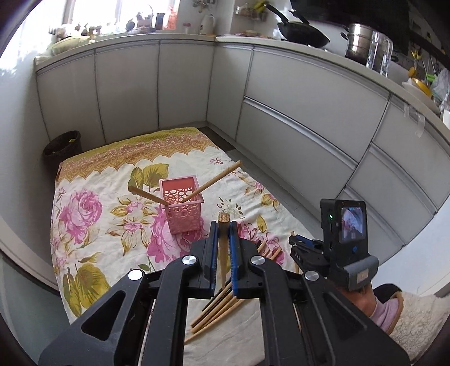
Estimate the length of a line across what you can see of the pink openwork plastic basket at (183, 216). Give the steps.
Physical size ≈ 11.7 cm
Edges: (177, 178), (190, 230)
Size in pixels = √((190 − 177)² + (230 − 178)²) = 54 px
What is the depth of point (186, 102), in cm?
115.6
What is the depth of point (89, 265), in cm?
25.2
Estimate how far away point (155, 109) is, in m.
1.046
